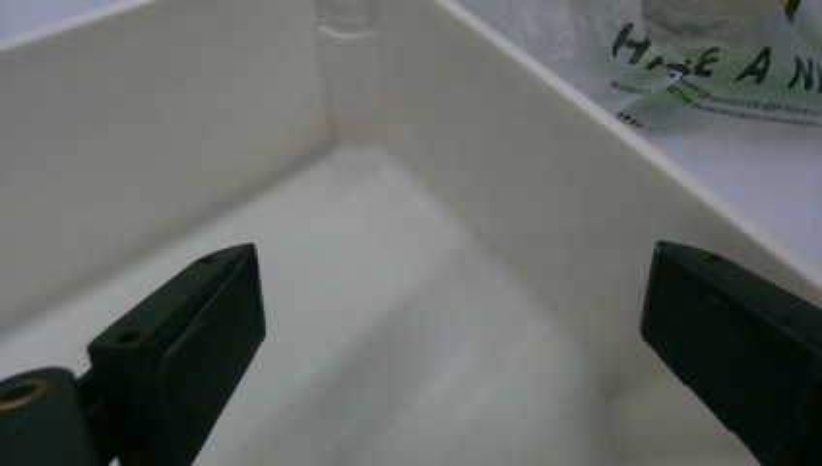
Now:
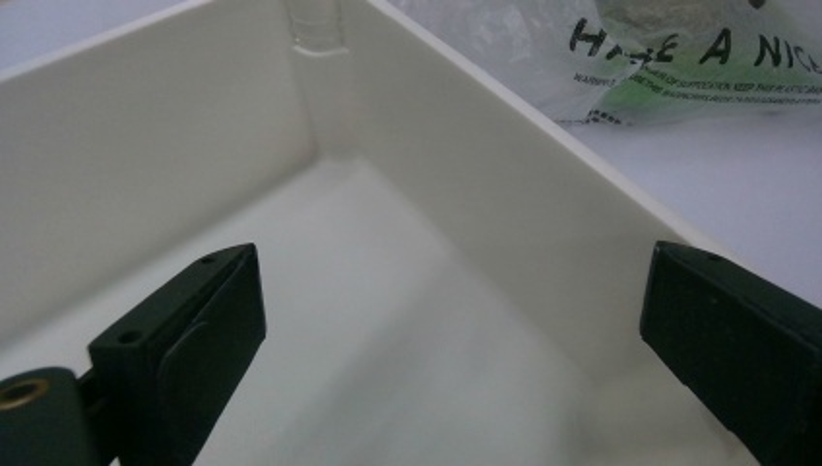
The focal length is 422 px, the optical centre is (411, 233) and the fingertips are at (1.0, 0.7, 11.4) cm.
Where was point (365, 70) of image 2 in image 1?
[394, 55]
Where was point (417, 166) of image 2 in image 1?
[442, 154]
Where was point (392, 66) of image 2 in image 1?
[426, 50]
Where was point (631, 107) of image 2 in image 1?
[655, 114]
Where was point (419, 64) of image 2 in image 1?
[458, 47]
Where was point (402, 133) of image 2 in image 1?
[429, 120]
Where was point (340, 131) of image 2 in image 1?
[360, 118]
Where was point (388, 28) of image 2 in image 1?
[426, 8]
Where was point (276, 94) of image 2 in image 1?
[297, 77]
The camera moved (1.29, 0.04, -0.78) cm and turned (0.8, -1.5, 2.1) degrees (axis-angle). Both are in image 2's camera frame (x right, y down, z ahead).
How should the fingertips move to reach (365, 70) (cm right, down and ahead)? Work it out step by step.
Match in image 1: (394, 55)
Lens distortion: small
Corrected for the turn = (394, 55) rotated by (-0.8, 1.5, -2.1) degrees = (399, 63)
Parallax in x = 399 - 365 = 34 px
Pixels from centre = 399 - 411 = -12 px
Depth = (focal length * move right - pixels from centre * move ahead) / parallax = (422 * 1.29 - (-12) * (-0.78)) / 34 = (544.38 - 9.36) / 34 = 535.02 / 34 = 15.7 cm
Right of the camera = (x - centre x) * depth / focal length = (365 - 411) * 15.7 / 422 = -1.7 cm
Down from the camera = (y - centre y) * depth / focal length = (70 - 233) * 15.7 / 422 = -6.1 cm
Offset = (right, down, depth) - fingertips = (-1.7, -6.1, 15.7) - (1.0, 0.7, 11.4) = (-2.7, -6.8, 4.3) cm
Is that point where the fingertips would close? no
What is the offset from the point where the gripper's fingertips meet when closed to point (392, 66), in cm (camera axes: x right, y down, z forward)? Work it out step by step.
Match in image 1: (426, 50)
Lens distortion: small
Corrected for the turn = (426, 50) rotated by (-0.8, 1.5, -2.1) degrees = (430, 56)
Parallax in x = 430 - 392 = 38 px
Pixels from centre = 430 - 411 = 19 px
Depth = (focal length * move right - pixels from centre * move ahead) / parallax = (422 * 1.29 - 19 * (-0.78)) / 38 = (544.38 - (-14.82)) / 38 = 559.2 / 38 = 14.7 cm
Right of the camera = (x - centre x) * depth / focal length = (392 - 411) * 14.7 / 422 = -0.7 cm
Down from the camera = (y - centre y) * depth / focal length = (66 - 233) * 14.7 / 422 = -5.8 cm
Offset = (right, down, depth) - fingertips = (-0.7, -5.8, 14.7) - (1.0, 0.7, 11.4) = (-1.7, -6.5, 3.3) cm
Is that point where the fingertips would close? no
